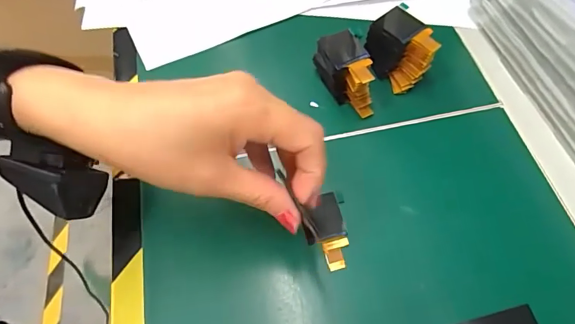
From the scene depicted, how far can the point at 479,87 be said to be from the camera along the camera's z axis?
0.322 m

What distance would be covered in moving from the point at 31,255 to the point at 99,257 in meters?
0.195

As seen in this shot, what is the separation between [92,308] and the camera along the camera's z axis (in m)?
1.067

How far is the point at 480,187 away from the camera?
29.6 centimetres

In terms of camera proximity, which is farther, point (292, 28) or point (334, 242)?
point (292, 28)

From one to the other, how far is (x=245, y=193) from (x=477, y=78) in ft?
0.775

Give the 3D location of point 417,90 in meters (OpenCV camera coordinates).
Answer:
(0.106, -0.058, 0.319)

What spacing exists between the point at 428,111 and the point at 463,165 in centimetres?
4.9

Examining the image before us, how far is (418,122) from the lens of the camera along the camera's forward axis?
30.7cm

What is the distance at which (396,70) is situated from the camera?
1.061ft

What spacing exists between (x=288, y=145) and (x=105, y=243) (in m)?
1.021

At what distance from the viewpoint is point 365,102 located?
12.13 inches

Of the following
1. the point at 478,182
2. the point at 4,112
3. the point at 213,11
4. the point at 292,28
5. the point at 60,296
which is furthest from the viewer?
the point at 60,296

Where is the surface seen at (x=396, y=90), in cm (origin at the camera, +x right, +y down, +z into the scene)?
(8.9, -5.8, 32.2)

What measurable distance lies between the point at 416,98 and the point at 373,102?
0.115ft

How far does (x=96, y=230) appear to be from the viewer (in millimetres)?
1076

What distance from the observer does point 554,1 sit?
0.276 m

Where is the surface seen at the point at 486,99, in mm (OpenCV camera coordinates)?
(161, -51, 315)

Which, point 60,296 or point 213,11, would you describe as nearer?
point 213,11

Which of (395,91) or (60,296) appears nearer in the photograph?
(395,91)

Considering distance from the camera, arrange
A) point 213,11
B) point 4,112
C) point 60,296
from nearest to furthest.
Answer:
1. point 4,112
2. point 213,11
3. point 60,296

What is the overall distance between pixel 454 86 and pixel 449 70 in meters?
0.018

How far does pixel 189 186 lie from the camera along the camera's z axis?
0.648ft
